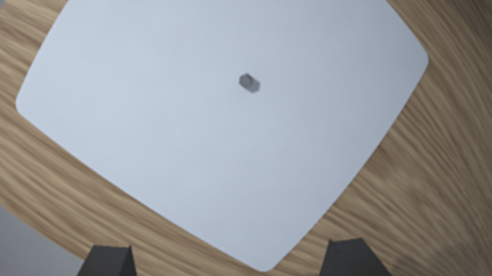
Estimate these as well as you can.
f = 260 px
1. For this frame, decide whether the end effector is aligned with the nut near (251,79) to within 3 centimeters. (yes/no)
No.
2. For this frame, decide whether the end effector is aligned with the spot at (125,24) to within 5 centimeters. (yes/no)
No.
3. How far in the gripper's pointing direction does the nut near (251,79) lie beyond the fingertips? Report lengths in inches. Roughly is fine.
Around 4 inches.
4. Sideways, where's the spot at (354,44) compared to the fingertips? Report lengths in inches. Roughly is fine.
Right by 4 inches.
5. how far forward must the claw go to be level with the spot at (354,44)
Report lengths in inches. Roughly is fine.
Around 5 inches.
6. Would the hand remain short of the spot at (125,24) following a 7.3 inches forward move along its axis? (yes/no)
No.
